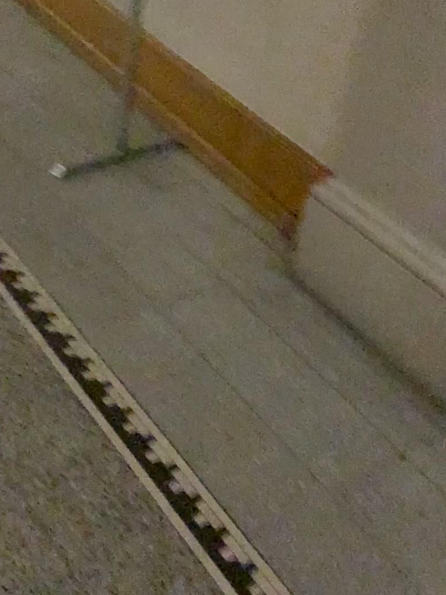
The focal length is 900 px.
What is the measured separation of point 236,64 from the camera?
241cm

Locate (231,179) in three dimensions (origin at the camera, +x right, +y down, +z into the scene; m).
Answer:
(0.02, -0.33, 2.51)

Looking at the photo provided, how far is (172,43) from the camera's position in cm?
260

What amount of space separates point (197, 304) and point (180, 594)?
749 mm

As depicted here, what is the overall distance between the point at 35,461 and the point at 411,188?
94 cm

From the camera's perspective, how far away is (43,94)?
2735mm

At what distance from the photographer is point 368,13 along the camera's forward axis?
74.3 inches

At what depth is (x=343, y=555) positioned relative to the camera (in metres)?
1.64

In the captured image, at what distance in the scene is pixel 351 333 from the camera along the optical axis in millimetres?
2117

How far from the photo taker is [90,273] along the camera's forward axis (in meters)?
2.12

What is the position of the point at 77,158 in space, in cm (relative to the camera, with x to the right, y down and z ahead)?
(-40, -39, 248)

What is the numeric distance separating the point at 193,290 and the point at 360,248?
403 mm

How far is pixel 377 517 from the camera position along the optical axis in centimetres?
172

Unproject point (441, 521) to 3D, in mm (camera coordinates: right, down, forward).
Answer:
(406, 417, 1740)

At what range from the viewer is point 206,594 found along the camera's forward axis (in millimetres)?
1534

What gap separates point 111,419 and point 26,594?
1.34 feet
